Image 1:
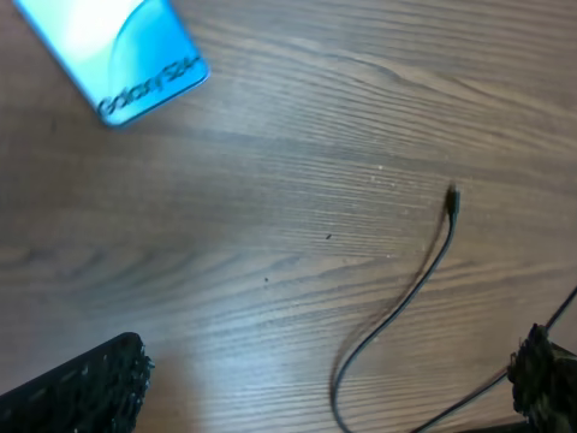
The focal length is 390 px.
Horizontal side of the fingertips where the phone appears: left
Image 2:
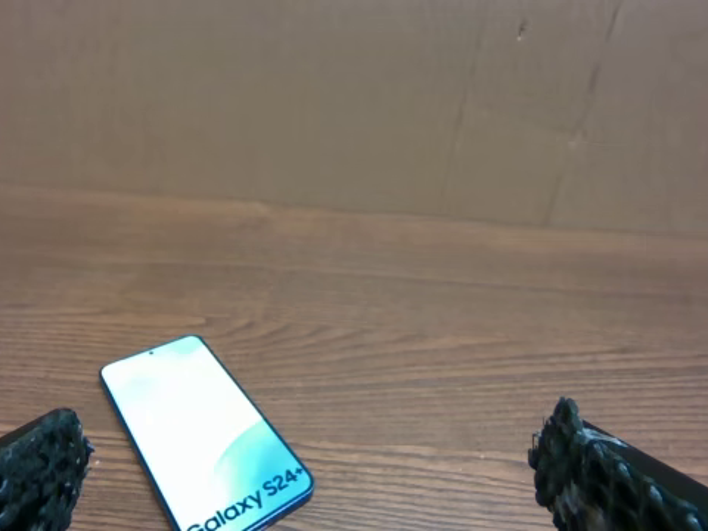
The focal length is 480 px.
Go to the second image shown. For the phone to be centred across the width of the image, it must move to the right.
